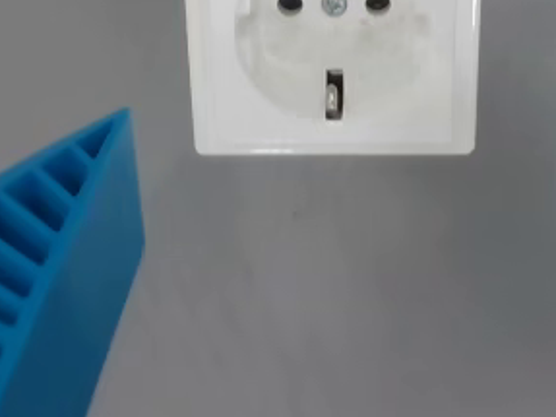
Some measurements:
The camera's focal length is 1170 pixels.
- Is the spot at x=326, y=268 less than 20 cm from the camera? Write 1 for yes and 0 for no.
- 0
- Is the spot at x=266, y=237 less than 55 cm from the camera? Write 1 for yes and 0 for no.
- 1
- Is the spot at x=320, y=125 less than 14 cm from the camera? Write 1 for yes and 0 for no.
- 0
